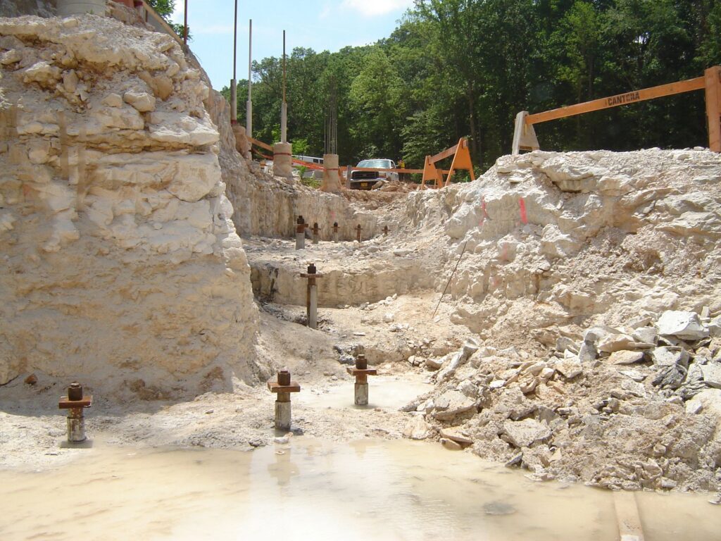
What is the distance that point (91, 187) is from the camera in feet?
25.9

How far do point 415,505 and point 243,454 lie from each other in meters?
1.78

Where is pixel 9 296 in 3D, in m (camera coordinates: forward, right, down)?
(7.28, -3.89, 0.29)

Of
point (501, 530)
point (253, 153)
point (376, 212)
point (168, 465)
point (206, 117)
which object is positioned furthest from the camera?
point (253, 153)

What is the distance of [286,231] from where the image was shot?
17703 mm

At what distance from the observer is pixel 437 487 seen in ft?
17.9

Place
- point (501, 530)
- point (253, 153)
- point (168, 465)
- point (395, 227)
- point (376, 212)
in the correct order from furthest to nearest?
point (253, 153)
point (376, 212)
point (395, 227)
point (168, 465)
point (501, 530)

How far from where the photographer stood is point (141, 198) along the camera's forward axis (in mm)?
8016

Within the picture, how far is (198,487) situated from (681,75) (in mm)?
21048

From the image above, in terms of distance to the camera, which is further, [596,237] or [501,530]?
[596,237]

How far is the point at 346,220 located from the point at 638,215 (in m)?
11.7

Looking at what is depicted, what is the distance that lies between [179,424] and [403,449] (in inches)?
89.7

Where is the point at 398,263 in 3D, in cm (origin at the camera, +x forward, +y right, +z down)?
(1242, 72, -13)

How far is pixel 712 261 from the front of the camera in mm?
8141

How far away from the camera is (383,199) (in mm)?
21359

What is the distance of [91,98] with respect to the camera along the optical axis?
798 centimetres

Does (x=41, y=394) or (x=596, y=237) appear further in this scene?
(x=596, y=237)

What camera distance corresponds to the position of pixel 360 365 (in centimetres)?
778

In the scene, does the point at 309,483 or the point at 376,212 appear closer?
the point at 309,483

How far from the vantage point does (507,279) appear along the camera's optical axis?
10398 millimetres

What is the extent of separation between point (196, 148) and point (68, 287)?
7.64 feet

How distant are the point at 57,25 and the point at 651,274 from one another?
814cm

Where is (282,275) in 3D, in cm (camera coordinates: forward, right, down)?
(1183, -140, 9)
